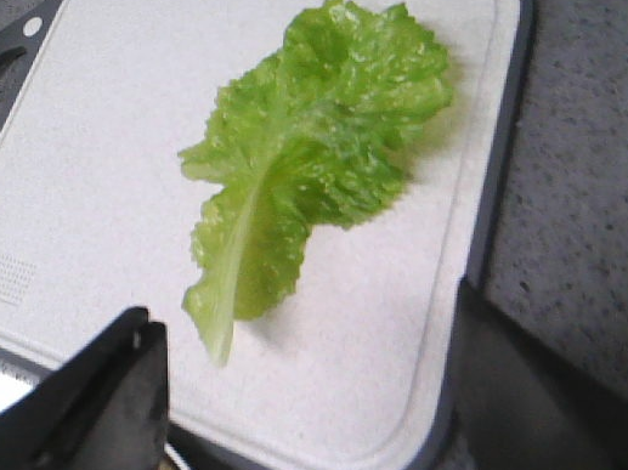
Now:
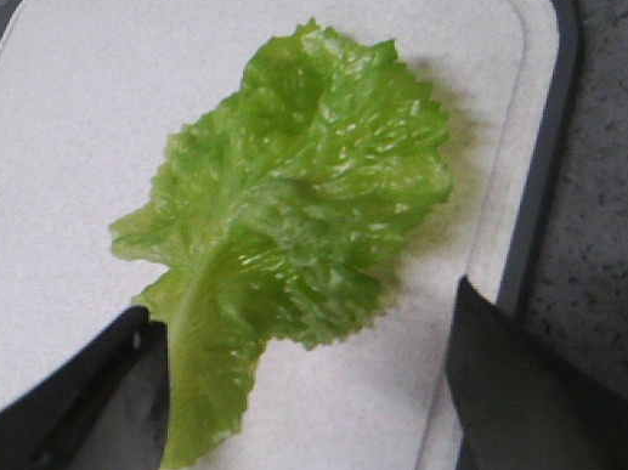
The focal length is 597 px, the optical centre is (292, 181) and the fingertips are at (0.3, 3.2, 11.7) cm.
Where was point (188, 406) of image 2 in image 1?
[254, 275]
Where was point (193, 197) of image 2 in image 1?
[244, 131]
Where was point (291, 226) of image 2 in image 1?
[336, 130]
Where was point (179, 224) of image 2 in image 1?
[237, 148]
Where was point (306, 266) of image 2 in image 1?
[350, 156]
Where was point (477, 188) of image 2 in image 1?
[467, 108]
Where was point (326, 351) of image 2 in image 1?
[359, 230]
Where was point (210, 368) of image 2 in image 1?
[270, 247]
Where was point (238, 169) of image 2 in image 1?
[285, 103]
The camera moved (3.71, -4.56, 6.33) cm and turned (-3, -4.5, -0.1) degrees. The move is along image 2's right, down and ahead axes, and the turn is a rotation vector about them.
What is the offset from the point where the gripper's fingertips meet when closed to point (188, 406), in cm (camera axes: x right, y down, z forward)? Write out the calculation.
In image 1: (254, 275)
Lens distortion: small
Corrected for the turn = (254, 275) rotated by (3, 4.5, 0.1) degrees = (301, 243)
Parallax in y = 243 - 406 = -163 px
Pixels from centre = 243 - 181 = 62 px
Depth = (focal length × move down - pixels from centre × move ahead) / parallax = (597 × (-4.56) - 62 × 6.33) / (-163) = (-2722.32 - 392.46) / (-163) = -3114.78 / (-163) = 19.1 cm
Right of the camera = (x - centre x) × depth / focal length = (188 - 292) × 19.1 / 597 = -3.3 cm
Down from the camera = (y - centre y) × depth / focal length = (406 - 181) × 19.1 / 597 = 7.2 cm
From the fingertips = (right, down, depth) - fingertips = (-3.3, 7.2, 19.1) - (0.3, 3.2, 11.7) = (-3.6, 4.0, 7.4) cm
Between the fingers? no
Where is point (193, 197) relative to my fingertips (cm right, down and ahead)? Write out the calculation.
In image 1: (244, 131)
Lens distortion: small
Corrected for the turn = (244, 131) rotated by (3, 4.5, 0.1) degrees = (291, 100)
Parallax in x = 291 - 193 = 98 px
Pixels from centre = 291 - 292 = -1 px
Depth = (focal length × move right - pixels from centre × move ahead) / parallax = (597 × 3.71 - (-1) × 6.33) / 98 = (2214.87 - (-6.33)) / 98 = 2221.2 / 98 = 22.7 cm
Right of the camera = (x - centre x) × depth / focal length = (193 - 292) × 22.7 / 597 = -3.8 cm
Down from the camera = (y - centre y) × depth / focal length = (197 - 181) × 22.7 / 597 = 0.6 cm
From the fingertips = (right, down, depth) - fingertips = (-3.8, 0.6, 22.7) - (0.3, 3.2, 11.7) = (-4.1, -2.6, 11.0) cm
Between the fingers? no
